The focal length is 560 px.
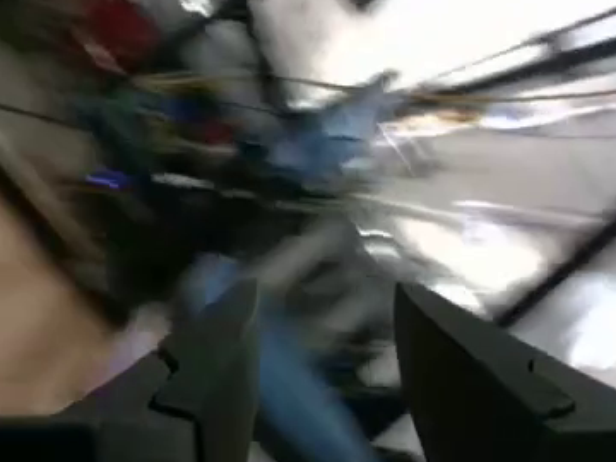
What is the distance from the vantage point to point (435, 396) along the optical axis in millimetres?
85

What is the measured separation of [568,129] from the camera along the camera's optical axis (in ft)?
8.425

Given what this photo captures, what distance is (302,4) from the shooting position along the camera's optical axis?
2705mm

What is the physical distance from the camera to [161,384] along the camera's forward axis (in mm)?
65

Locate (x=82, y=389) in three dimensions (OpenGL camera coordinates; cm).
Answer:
(-20.9, -14.7, -50.8)

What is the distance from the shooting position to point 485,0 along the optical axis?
248.5 cm

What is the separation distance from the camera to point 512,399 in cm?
6.4

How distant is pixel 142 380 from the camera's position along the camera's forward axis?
0.066m

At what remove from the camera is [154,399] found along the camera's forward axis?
2.41 inches

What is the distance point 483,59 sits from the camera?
8.415ft

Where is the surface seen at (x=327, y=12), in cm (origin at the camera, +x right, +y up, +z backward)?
(9.4, 108.2, -270.7)

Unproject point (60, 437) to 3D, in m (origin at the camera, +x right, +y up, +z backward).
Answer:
(-0.015, -0.013, -0.034)
